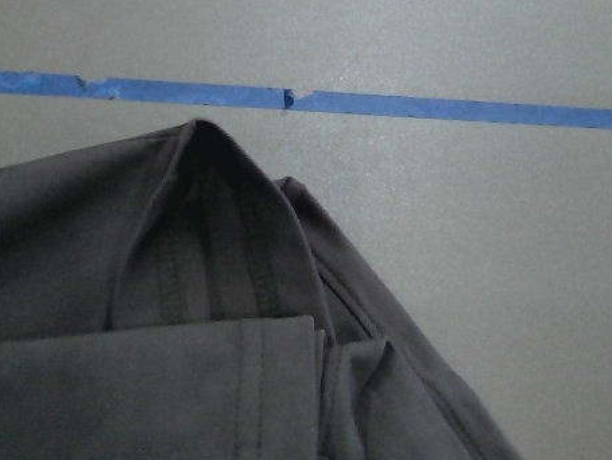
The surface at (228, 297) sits 19.6 cm from the camera.
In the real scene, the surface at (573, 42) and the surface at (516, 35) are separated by 2.7 cm, point to point.
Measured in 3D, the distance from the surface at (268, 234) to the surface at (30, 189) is 7.5 cm.
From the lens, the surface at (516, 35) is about 27.7 cm away.
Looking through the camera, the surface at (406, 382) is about 18.7 cm away.
